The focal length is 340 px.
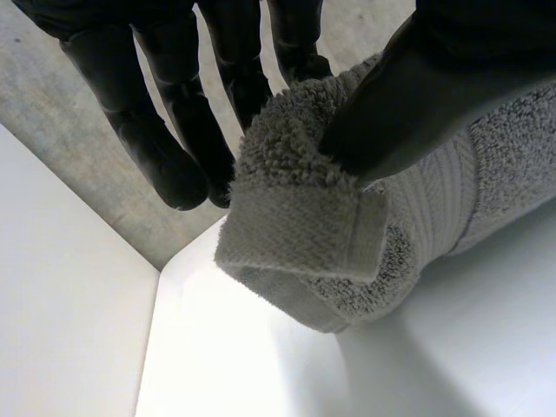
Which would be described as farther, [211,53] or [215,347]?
[211,53]

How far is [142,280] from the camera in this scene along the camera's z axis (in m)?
0.660

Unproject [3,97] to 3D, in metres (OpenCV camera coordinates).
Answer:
(-0.479, -0.198, 0.589)

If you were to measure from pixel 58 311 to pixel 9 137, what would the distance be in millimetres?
351

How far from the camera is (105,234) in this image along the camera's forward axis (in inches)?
25.84

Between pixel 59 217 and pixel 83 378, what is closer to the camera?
pixel 83 378

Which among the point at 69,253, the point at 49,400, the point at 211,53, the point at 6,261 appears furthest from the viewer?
the point at 211,53

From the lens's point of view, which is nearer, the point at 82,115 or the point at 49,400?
the point at 49,400

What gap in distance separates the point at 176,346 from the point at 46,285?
194mm

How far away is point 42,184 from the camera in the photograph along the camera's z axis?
0.589 m

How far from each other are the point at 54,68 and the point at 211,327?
1.734 feet

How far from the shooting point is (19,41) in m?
0.570

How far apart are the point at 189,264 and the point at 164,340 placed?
175 mm

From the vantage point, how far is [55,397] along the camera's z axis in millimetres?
369

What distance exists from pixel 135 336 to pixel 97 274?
0.123 metres

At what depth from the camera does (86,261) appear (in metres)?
0.556

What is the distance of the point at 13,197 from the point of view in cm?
51.1

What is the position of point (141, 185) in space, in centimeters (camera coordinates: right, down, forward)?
(-27.9, -5.3, 68.9)

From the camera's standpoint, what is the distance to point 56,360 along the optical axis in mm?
398

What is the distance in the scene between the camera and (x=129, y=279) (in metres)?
0.622

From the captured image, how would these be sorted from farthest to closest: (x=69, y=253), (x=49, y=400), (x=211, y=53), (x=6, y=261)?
(x=211, y=53), (x=69, y=253), (x=6, y=261), (x=49, y=400)

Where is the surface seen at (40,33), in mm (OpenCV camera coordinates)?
(-405, -303, 575)

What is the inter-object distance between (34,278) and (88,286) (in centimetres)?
8.3
